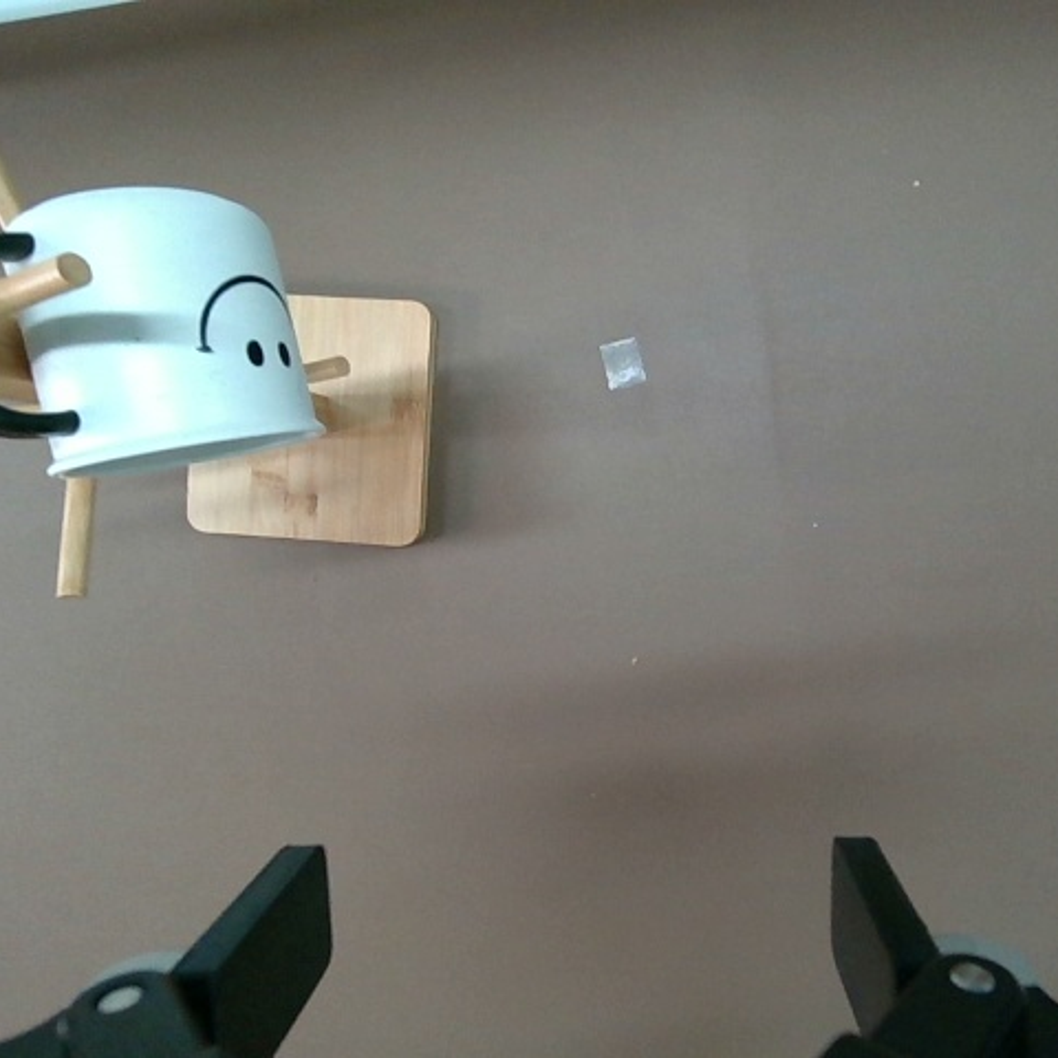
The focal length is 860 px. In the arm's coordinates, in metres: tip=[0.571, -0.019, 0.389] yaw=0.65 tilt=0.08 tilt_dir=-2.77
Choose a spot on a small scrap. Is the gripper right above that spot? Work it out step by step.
Small scrap: pixel (622, 366)
Spot straight below the gripper: (674, 594)
Error right in the image ≈ -0.031 m
Error up in the image ≈ 0.148 m
Image right, in the arm's axes = (cos(yaw), sin(yaw)) = (cos(0.65), sin(0.65)) = (0.796, 0.605)
Image up, in the arm's axes = (-sin(yaw), cos(yaw)) = (-0.605, 0.796)
Move = error right · image right + error up · image up = -0.031 · (0.796, 0.605) + 0.148 · (-0.605, 0.796) = (-0.114, 0.099) m
Goal = tip + move = (0.571, -0.019) + (-0.114, 0.099) = (0.457, 0.080) m
Distance to move = √((-0.114)² + 0.099²) = 0.151 m
Lined up (within 0.02 m)? 0.151 ≥ 0.02, so no
